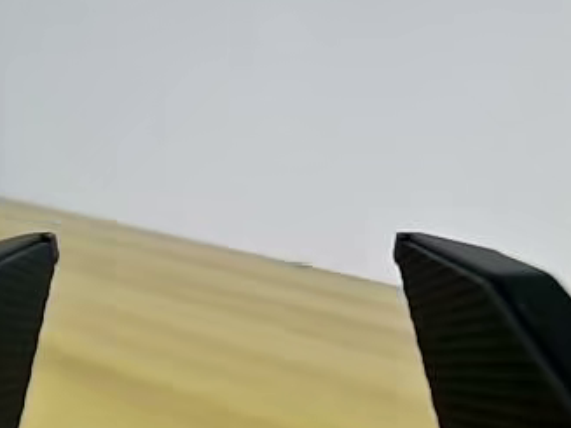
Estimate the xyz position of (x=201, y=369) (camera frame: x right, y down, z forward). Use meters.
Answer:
(-0.062, 0.113, 0.386)

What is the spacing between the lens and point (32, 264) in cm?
8.8

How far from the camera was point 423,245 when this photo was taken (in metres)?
0.098

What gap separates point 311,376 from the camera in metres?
0.409

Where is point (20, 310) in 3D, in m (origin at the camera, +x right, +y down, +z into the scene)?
(-0.044, 0.016, 0.084)

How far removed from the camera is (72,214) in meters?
0.862

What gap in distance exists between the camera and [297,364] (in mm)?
427

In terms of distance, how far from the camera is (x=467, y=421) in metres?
0.082

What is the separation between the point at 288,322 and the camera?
1.694ft

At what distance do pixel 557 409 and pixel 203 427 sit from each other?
28.3 cm

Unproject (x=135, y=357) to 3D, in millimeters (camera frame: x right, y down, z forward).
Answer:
(-111, 106, 386)

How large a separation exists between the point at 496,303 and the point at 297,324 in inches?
17.80

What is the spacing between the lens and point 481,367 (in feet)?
0.253

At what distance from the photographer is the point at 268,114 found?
2.472 feet
